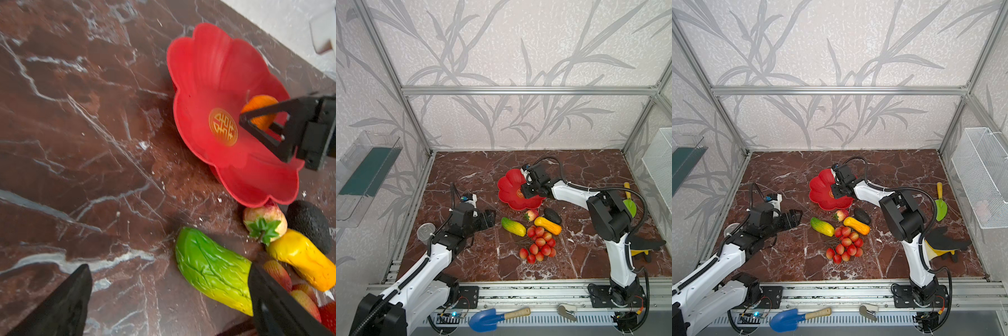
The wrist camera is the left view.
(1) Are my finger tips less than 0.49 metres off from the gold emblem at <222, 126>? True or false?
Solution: true
